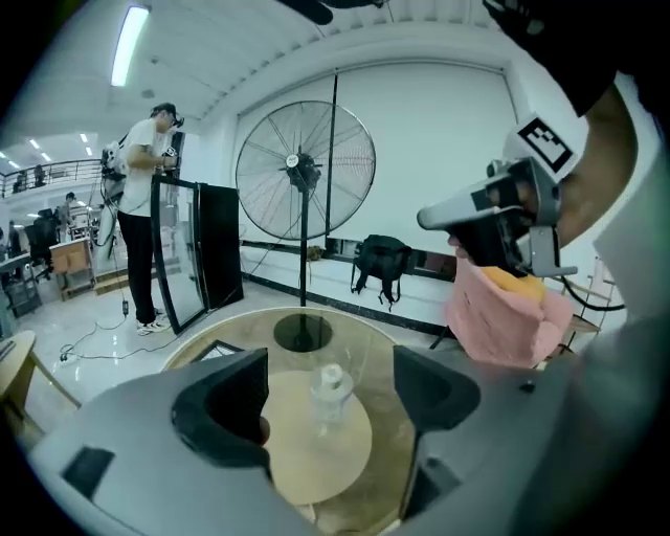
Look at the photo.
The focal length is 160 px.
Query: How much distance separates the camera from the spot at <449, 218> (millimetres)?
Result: 128
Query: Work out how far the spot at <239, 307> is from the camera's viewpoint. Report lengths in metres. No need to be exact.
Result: 1.37
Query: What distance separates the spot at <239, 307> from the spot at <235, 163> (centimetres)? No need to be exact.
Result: 240
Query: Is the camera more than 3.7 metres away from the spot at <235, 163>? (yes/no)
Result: No.
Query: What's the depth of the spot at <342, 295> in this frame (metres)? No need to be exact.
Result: 1.48
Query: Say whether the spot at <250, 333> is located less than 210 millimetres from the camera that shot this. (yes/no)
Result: No.
